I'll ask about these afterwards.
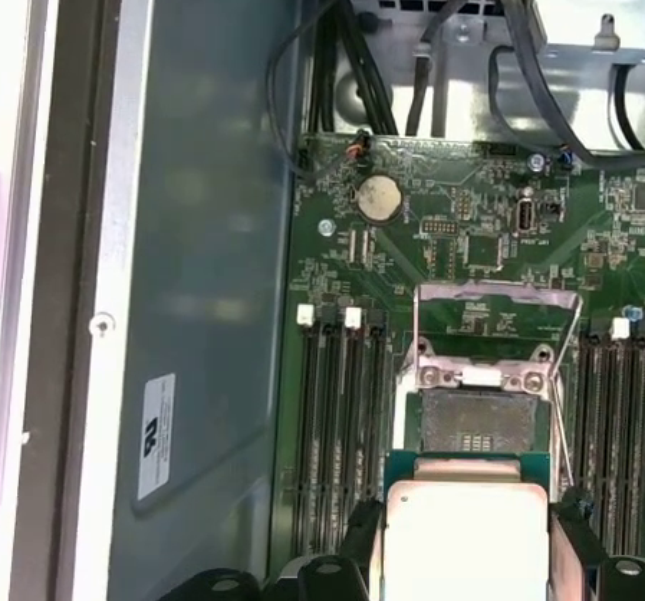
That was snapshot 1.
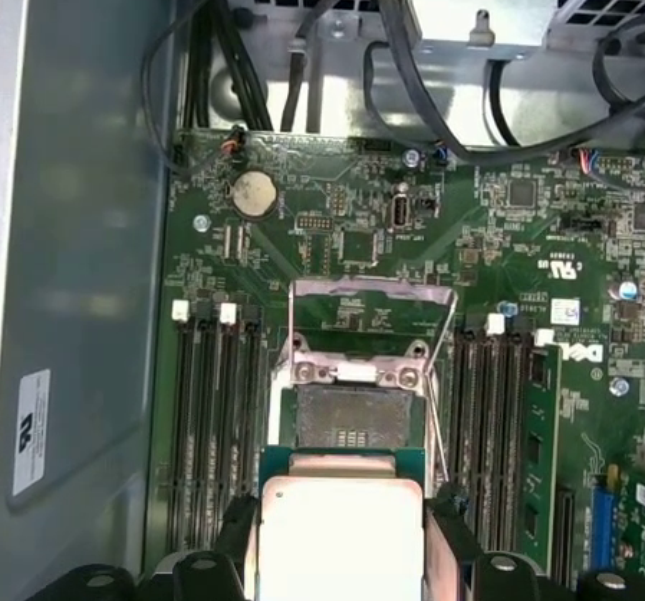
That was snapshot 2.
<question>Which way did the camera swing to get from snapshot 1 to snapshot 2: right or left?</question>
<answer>right</answer>
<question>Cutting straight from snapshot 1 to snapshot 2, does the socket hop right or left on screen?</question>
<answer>left</answer>
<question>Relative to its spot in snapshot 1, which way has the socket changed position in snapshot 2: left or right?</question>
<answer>left</answer>
